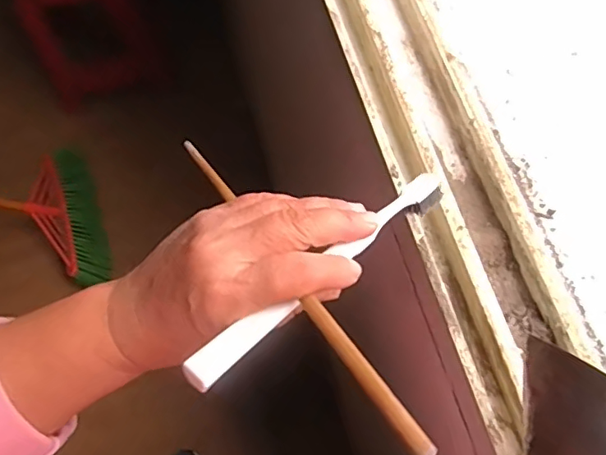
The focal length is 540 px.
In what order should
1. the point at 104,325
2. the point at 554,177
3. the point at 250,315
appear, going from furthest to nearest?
the point at 554,177, the point at 104,325, the point at 250,315

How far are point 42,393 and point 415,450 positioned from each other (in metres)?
0.191

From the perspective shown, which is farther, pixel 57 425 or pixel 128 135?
pixel 128 135

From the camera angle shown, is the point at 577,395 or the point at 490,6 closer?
the point at 577,395

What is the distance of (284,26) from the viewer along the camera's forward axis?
56.73 inches

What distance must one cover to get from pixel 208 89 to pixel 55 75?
421mm

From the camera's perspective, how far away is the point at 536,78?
41.4 centimetres

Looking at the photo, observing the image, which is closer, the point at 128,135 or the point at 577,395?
the point at 577,395

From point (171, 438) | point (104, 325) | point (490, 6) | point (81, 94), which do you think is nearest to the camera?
point (104, 325)

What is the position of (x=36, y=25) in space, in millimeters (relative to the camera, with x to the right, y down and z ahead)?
(-606, -458, 1224)

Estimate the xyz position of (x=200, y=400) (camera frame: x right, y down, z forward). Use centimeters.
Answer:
(-23.3, 39.3, 122.5)

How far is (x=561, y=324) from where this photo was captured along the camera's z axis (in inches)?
13.11

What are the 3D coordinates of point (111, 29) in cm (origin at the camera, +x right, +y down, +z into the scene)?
(-48.4, -50.0, 135.8)

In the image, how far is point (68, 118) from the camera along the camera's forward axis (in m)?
1.414

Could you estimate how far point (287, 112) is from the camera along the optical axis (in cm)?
153.2

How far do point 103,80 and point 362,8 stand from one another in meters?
1.172

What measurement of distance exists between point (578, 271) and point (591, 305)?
0.024 meters

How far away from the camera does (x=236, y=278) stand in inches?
9.50

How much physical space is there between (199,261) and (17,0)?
120.1 cm

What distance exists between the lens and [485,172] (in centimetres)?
37.5

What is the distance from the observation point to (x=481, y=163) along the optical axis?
0.377 meters

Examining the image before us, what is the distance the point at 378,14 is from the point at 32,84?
1152 mm

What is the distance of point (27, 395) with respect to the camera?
26.9 centimetres
